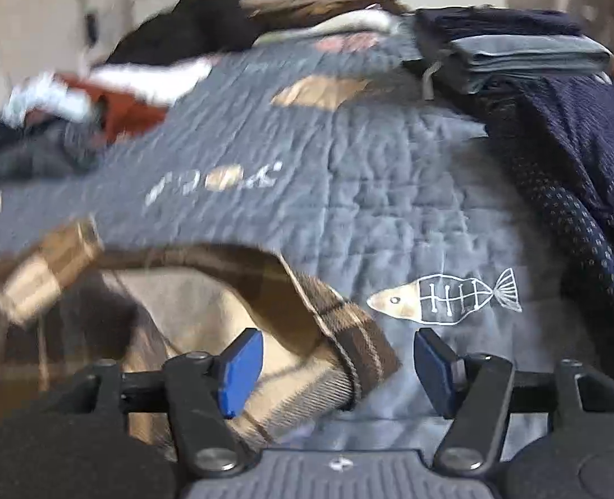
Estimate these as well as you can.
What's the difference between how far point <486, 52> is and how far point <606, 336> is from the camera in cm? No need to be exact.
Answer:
32 centimeters
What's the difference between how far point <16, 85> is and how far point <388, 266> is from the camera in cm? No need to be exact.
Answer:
161 centimeters
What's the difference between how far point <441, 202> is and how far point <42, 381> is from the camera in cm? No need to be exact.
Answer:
18 centimeters
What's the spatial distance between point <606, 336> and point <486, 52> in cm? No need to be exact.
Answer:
51 centimeters
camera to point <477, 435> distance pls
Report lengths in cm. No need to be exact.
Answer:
6 centimeters
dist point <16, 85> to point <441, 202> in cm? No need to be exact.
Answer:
273 centimeters
